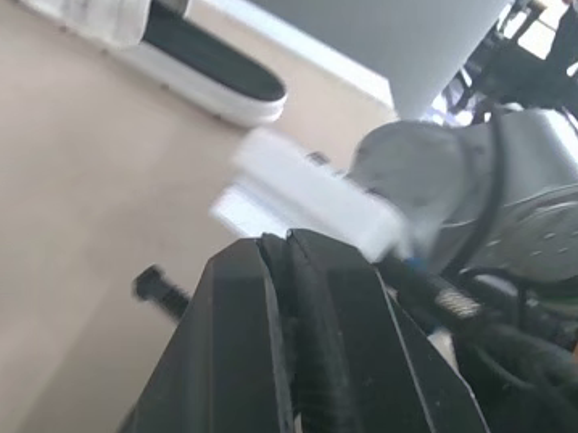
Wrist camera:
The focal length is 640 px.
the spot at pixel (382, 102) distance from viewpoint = 70.9 cm
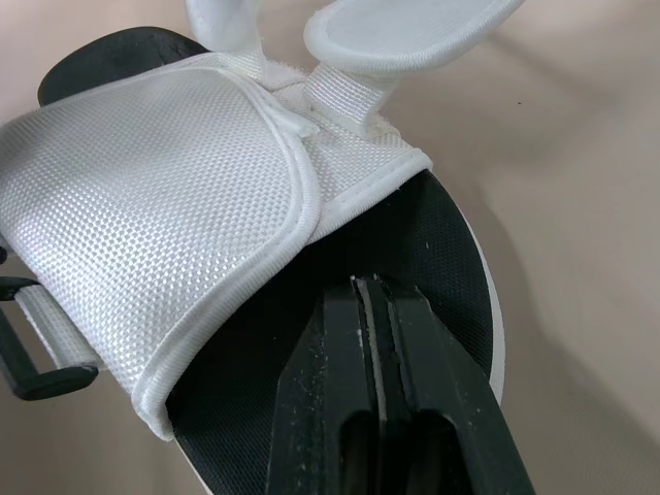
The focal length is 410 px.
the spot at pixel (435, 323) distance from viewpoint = 7.0 cm
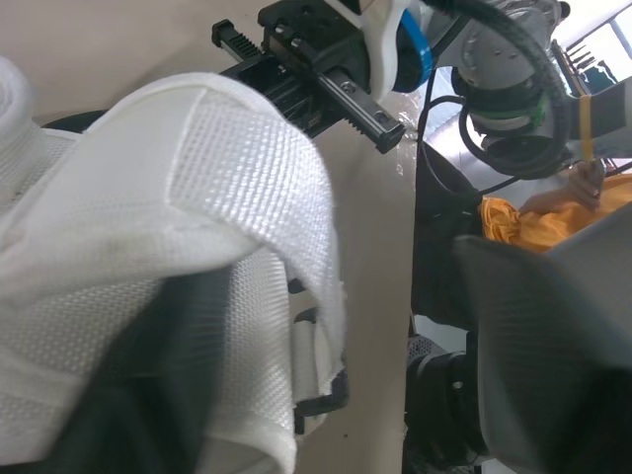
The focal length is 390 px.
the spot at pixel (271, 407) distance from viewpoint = 9.6 cm
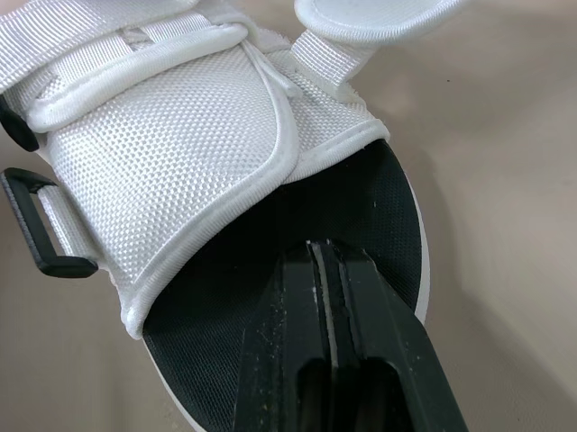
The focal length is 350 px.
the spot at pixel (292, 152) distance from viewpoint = 9.5 cm
